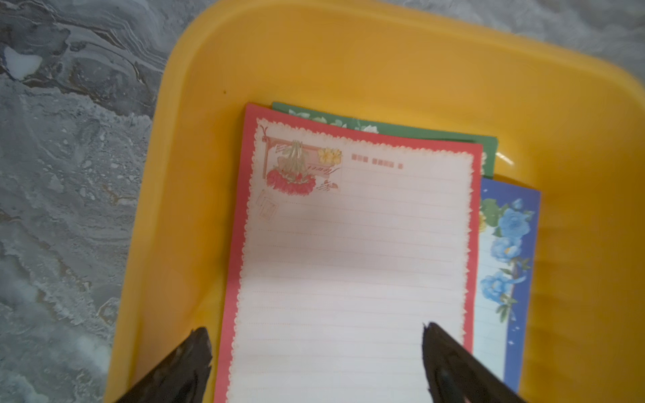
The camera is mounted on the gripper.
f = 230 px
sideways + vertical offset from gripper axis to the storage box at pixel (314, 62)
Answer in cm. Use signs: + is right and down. (-0.1, -9.8)
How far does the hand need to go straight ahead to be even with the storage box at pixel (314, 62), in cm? 7.5
